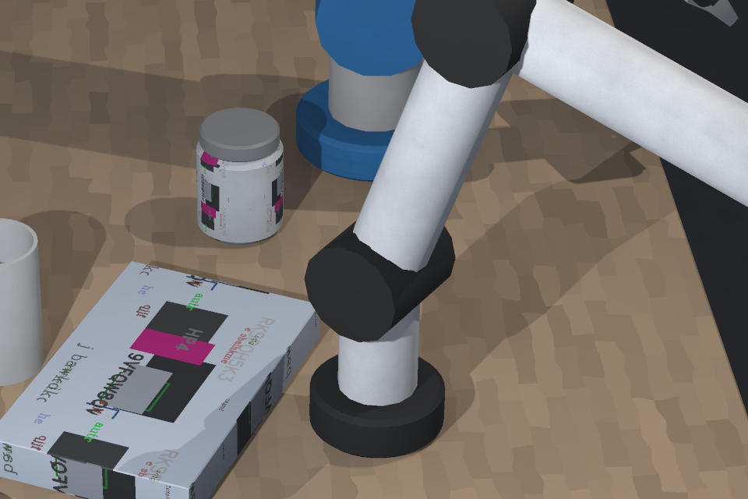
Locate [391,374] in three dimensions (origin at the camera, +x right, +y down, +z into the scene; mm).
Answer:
(13, 91, 2041)

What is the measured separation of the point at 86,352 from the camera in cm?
210.6

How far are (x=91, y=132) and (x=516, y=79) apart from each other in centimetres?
38.7

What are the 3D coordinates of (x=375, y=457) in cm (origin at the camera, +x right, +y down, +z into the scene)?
(0.1, 15.1, 205.4)

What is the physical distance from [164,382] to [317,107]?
41.7 cm

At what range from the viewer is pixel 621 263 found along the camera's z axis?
228.3 cm

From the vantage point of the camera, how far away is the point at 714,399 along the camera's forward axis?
6.983ft

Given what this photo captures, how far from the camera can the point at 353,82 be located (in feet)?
7.749

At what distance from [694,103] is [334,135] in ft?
2.002

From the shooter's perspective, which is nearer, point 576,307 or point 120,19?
point 576,307

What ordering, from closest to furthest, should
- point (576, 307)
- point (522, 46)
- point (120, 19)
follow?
1. point (522, 46)
2. point (576, 307)
3. point (120, 19)

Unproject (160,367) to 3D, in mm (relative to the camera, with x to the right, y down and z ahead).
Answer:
(-159, 88, 2092)

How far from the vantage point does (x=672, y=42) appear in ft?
14.730

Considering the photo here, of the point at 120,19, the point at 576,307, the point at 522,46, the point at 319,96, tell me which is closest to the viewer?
the point at 522,46

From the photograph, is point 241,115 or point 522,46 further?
point 241,115

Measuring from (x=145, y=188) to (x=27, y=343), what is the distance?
285 mm

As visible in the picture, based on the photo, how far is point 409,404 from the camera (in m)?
2.057

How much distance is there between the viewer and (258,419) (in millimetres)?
2084

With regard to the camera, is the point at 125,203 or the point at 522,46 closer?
the point at 522,46

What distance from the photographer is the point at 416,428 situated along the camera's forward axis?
205.1 centimetres

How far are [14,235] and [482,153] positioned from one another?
47.8 centimetres

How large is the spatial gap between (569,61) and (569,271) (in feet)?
1.541

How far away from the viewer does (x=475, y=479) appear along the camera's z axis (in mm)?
2040
